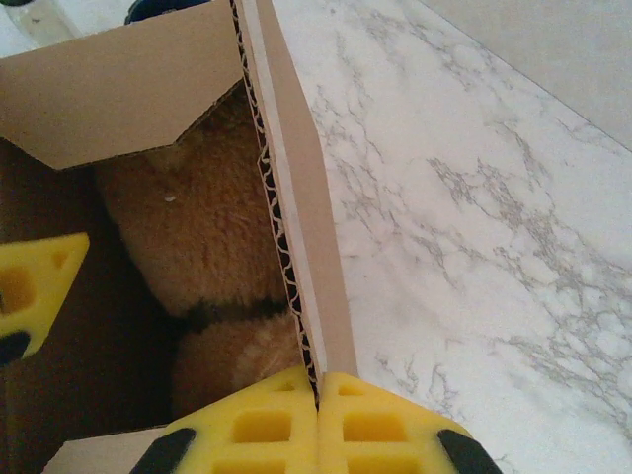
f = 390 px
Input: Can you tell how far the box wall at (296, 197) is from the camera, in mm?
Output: 89 millimeters
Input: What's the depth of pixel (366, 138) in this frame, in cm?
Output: 43.1 centimeters
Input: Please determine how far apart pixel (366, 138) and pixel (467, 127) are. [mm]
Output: 116 millimeters
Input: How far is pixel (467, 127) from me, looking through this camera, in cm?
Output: 43.7 centimeters
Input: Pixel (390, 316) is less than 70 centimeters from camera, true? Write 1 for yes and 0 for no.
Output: 1
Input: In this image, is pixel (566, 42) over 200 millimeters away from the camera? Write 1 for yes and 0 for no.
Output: 1
